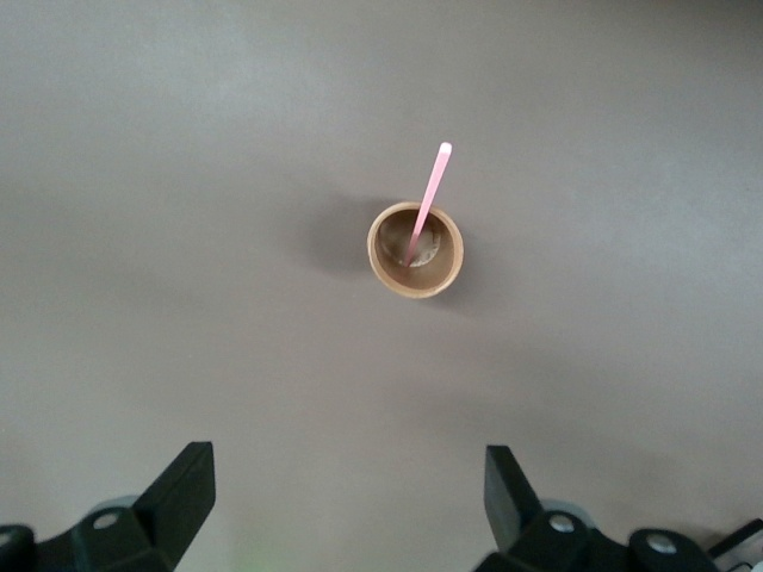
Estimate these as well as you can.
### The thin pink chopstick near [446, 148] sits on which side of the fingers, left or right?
Right

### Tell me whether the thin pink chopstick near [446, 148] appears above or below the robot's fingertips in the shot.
Above

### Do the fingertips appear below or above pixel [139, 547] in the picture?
Above

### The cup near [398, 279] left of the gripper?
No

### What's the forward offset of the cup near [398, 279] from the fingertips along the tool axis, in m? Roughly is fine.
About 0.28 m

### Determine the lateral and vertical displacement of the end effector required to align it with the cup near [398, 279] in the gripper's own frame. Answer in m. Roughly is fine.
Right by 0.03 m and up by 0.04 m

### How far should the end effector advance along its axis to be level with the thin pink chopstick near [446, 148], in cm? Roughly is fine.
About 14 cm

